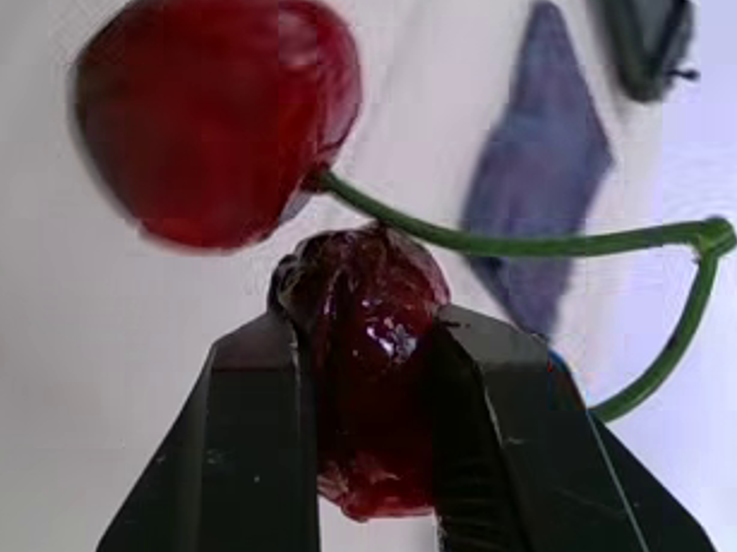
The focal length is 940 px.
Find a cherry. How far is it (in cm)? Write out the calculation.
Position in the image: (217, 90)
Edge pixels: (117, 201), (317, 1)
Apparent span = √((317 − 117)² + (201 − 1)²) = 283 px
Real span ≈ 3.2 cm
Distance from the camera = focal length × real span / apparent span = 940 × 3.2 / 283 = 10.6 cm
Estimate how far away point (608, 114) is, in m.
0.641
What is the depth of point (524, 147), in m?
0.514
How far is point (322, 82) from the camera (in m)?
0.102
